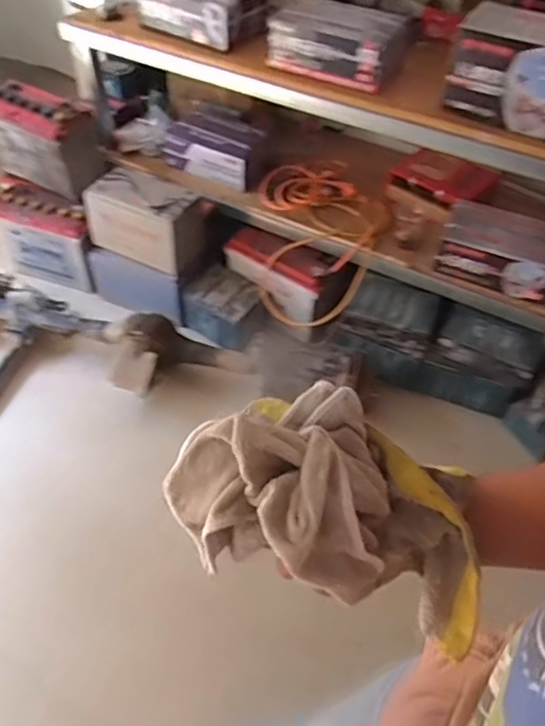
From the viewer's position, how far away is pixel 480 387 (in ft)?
5.449

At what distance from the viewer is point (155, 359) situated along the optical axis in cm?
174.9

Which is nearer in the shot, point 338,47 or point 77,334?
point 338,47

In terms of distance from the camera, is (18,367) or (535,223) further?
(18,367)

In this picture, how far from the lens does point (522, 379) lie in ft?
5.263

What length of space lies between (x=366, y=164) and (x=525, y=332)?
0.845m

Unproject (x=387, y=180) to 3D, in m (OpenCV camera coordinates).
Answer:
(0.367, -0.582, 1.777)

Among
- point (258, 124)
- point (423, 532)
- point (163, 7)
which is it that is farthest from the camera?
point (258, 124)

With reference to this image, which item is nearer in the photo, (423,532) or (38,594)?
(423,532)

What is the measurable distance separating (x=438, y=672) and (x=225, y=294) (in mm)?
1545

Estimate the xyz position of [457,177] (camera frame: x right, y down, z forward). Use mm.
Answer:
(645, -644, 1932)

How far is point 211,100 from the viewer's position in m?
1.951

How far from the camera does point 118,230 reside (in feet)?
6.030

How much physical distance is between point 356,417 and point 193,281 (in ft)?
5.112

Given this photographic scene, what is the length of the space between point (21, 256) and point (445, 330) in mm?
1468

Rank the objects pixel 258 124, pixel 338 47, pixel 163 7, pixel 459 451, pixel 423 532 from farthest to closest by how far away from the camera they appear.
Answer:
pixel 258 124 > pixel 459 451 > pixel 163 7 > pixel 338 47 > pixel 423 532

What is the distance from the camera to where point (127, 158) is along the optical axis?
6.505 ft

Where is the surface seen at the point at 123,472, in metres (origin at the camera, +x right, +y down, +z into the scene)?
(-0.395, 0.284, 1.598)

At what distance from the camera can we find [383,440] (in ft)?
1.370

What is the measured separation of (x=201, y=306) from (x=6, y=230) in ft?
2.335

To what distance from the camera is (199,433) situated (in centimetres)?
40.5

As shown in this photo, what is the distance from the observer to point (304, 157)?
205.4 centimetres

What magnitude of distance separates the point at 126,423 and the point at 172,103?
117.7 cm
